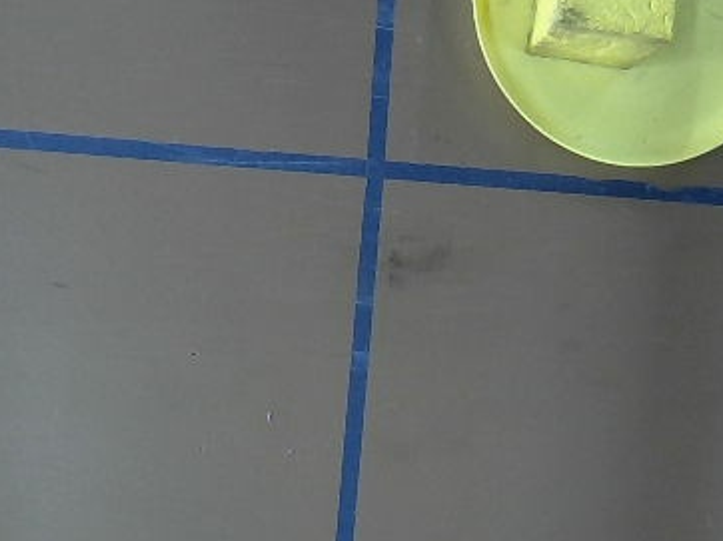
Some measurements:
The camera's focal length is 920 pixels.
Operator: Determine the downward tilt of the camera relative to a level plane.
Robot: 85 degrees
